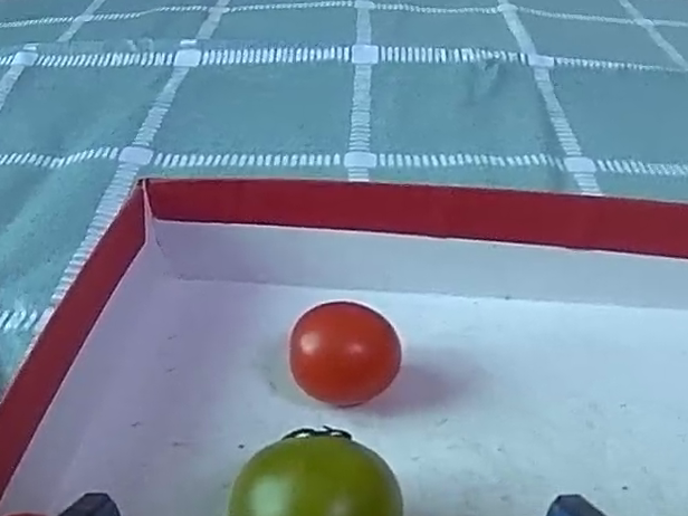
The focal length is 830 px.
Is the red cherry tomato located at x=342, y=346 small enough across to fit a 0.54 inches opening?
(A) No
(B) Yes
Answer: A
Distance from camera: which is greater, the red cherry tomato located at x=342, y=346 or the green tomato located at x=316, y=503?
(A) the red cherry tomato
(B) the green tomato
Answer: A
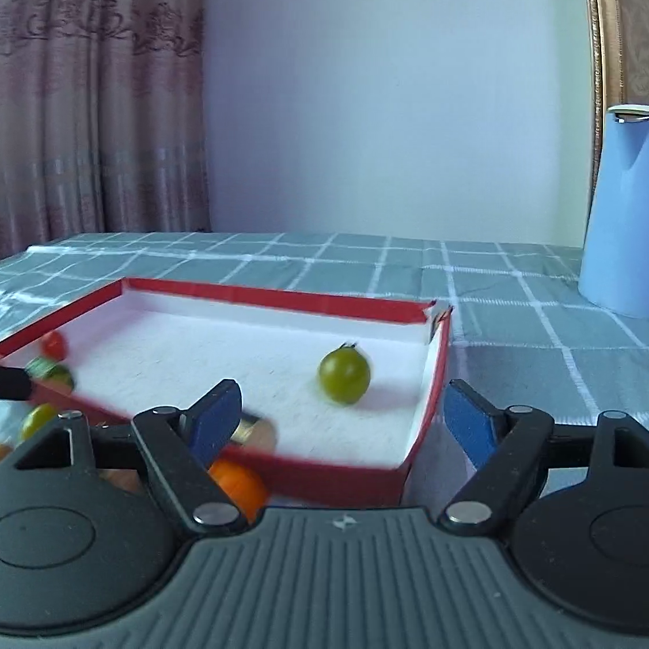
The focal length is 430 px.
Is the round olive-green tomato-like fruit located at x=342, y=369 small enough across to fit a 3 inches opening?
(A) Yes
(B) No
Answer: A
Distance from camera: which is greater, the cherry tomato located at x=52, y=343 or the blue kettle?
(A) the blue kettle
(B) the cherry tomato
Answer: A
